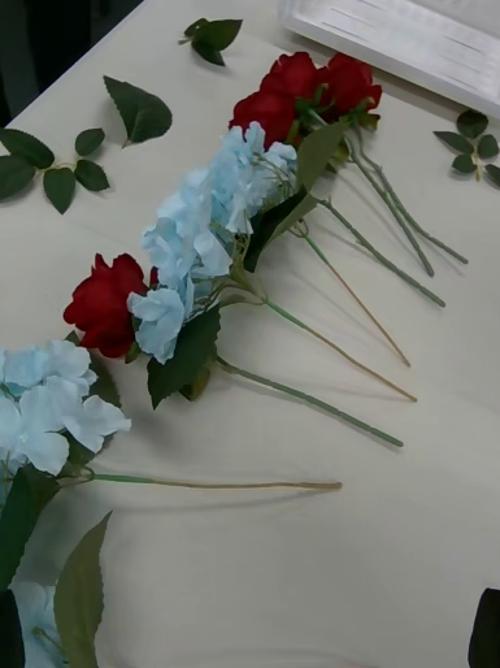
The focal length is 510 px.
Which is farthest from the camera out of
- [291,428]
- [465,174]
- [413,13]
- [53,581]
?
[413,13]

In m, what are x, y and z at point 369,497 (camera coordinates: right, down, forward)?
(0.101, 0.139, 0.427)

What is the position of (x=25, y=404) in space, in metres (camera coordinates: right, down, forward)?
(-0.138, 0.044, 0.311)

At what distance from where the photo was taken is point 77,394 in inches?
13.10

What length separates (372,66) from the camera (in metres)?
0.758

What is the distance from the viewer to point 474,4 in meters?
0.839

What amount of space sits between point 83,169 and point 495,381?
1.562 feet

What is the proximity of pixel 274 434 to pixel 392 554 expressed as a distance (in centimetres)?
13.6

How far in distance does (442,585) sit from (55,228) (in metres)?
0.475

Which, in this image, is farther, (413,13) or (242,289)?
(413,13)

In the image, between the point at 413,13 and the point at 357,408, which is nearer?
the point at 357,408

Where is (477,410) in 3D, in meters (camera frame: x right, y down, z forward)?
(0.221, 0.074, 0.492)

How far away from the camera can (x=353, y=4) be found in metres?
0.820

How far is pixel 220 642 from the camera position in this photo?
351 mm

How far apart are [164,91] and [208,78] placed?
6.8cm

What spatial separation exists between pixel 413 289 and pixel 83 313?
0.344 meters

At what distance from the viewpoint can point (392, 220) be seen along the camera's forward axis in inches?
23.73

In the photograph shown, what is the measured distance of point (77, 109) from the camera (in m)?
0.593

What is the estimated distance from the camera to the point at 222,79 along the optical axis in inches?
26.55

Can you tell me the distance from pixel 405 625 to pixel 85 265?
1.362 ft

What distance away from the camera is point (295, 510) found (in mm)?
409

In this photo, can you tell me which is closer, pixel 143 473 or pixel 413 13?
pixel 143 473

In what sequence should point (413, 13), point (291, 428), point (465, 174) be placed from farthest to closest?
point (413, 13) → point (465, 174) → point (291, 428)
